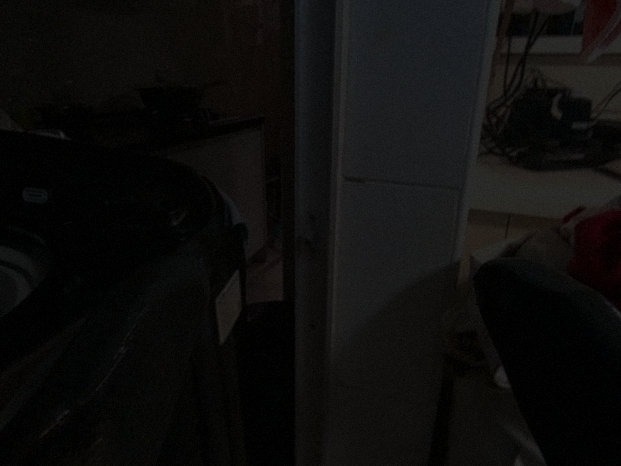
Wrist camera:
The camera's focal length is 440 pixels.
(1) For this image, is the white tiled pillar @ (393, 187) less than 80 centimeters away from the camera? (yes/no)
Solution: yes
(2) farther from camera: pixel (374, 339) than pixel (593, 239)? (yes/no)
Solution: yes
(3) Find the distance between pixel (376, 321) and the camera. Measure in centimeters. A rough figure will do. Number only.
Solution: 49
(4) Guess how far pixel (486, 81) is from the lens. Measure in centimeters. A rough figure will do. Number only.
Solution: 37
